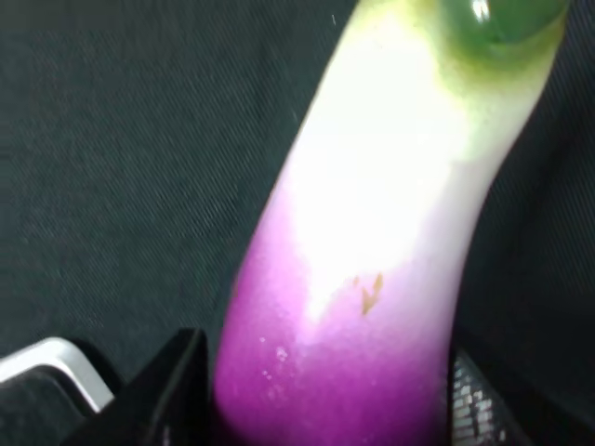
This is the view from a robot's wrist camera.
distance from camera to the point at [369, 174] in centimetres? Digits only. 8.5
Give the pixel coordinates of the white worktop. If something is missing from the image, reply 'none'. none
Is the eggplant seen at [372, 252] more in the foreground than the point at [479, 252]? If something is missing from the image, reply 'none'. yes
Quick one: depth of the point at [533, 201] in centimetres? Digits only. 23.5
